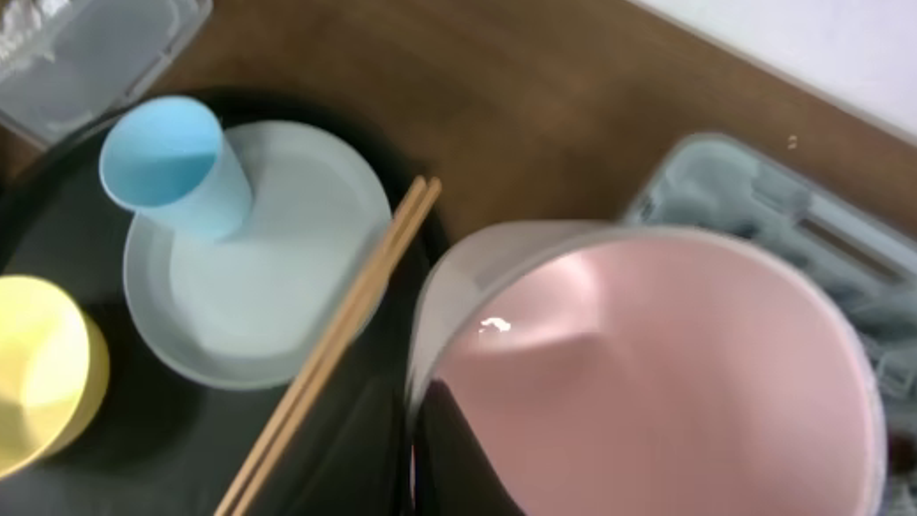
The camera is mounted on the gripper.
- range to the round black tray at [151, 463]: 358 mm
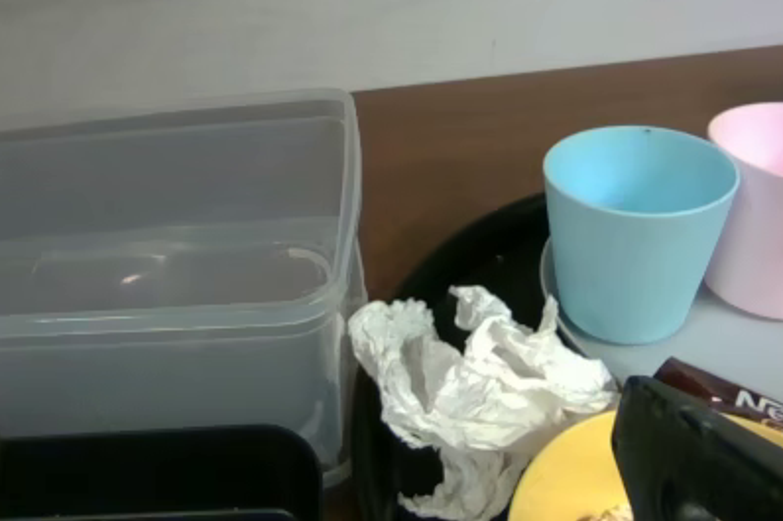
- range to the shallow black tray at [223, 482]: 253 mm
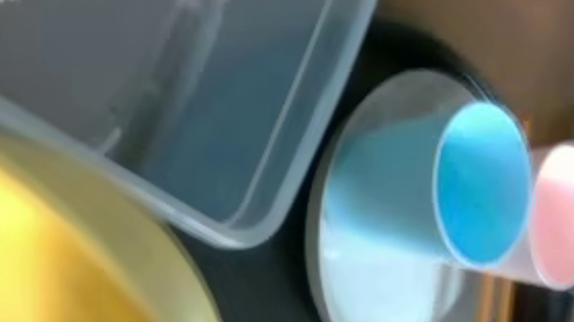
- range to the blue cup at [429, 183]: 297 mm
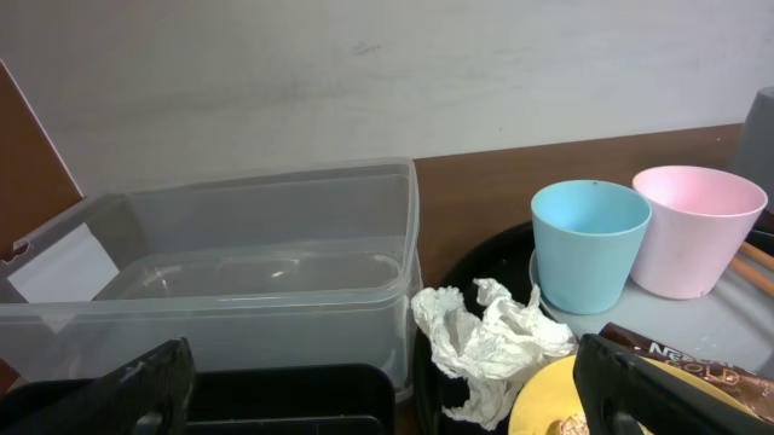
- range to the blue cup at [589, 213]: 303 mm
